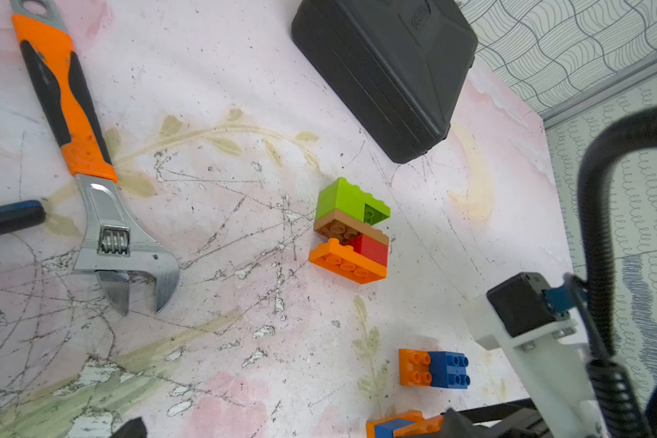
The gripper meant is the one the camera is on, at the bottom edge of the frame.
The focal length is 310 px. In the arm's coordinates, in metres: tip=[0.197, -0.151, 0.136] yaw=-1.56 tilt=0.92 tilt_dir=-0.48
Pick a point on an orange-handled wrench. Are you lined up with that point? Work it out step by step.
Orange-handled wrench: pixel (64, 102)
Where the gripper would land if lowered vertically: (193, 401)
Gap right in the picture ~ -0.095 m
Gap up in the picture ~ 0.160 m
Picture right, in the arm's axes = (cos(yaw), sin(yaw)) = (cos(-1.56), sin(-1.56)) = (0.011, -1.000)
Picture up, in the arm's axes = (-sin(yaw), cos(yaw)) = (1.000, 0.011)
Move = gap right * picture right + gap up * picture up = -0.095 * (0.011, -1.000) + 0.160 * (1.000, 0.011) = (0.159, 0.097) m
Target = tip + move = (0.197, -0.151) + (0.159, 0.097) = (0.356, -0.054) m
Distance to move = sqrt(0.159**2 + 0.097**2) = 0.186 m
Lined up (within 0.02 m)? 0.186 >= 0.02, so no
